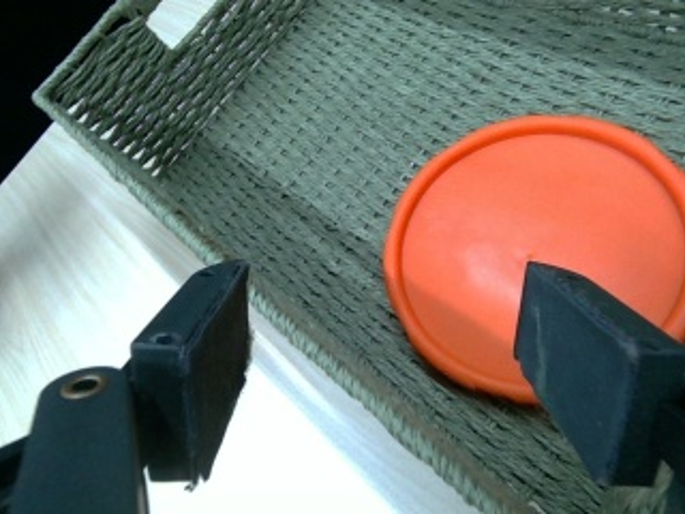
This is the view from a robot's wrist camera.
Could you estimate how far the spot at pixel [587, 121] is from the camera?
24.3 cm.
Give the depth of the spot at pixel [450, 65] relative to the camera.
32.0 cm.
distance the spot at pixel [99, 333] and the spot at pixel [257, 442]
17.5 cm.
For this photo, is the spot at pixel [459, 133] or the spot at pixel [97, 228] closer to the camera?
The spot at pixel [459, 133].
